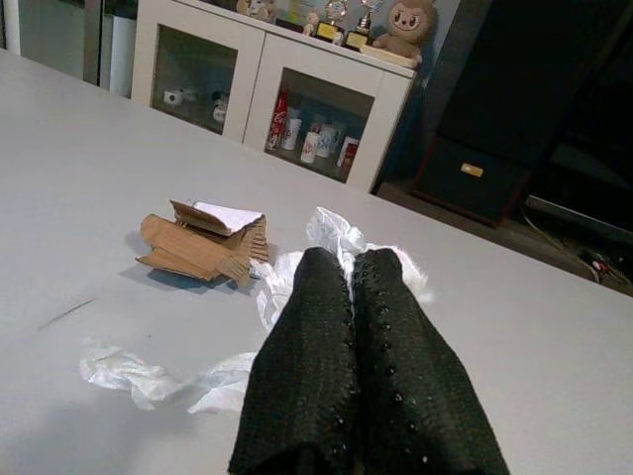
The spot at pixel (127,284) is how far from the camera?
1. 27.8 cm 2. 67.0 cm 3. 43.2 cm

1

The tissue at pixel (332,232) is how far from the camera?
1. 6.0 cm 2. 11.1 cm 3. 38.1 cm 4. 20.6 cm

2

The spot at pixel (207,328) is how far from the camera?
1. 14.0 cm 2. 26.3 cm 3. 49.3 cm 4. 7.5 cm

2

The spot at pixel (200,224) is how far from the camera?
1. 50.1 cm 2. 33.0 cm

2

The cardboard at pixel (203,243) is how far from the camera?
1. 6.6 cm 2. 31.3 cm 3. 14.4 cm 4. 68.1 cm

2

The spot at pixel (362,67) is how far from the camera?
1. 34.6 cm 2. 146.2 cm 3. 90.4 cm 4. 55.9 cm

3

